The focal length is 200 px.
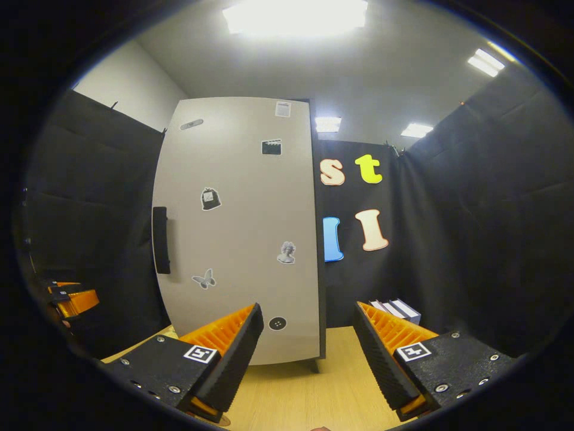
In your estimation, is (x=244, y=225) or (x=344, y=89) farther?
(x=344, y=89)

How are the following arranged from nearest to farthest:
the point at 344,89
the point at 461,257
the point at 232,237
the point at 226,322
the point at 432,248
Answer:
1. the point at 226,322
2. the point at 232,237
3. the point at 461,257
4. the point at 432,248
5. the point at 344,89

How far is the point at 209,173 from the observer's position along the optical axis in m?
0.343

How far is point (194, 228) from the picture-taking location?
1.077 feet

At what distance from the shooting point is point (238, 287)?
33.8 cm

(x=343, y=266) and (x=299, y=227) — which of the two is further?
(x=343, y=266)

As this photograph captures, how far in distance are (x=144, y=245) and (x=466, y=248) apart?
5.289ft

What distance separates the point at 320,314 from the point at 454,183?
86.7 centimetres

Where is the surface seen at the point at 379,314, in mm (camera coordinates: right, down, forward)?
(63, 78, 104)

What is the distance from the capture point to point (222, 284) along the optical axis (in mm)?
331

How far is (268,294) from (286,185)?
9.90 inches

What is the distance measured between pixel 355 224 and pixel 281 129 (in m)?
0.815

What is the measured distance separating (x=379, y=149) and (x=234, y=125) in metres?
1.254

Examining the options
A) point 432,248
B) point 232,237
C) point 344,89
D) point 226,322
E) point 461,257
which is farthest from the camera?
point 344,89

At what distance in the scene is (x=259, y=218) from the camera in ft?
1.188

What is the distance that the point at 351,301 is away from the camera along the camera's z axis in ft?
2.909

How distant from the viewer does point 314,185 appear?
0.392m

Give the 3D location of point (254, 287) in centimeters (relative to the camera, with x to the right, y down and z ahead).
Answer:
(-6.6, 15.8, 34.6)

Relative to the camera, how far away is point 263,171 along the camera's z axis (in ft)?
1.221

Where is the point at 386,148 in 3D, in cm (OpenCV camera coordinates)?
(75.8, -59.8, 125.4)

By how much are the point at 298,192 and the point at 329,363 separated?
0.599 m

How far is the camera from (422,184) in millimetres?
912

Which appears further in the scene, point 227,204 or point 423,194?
point 423,194
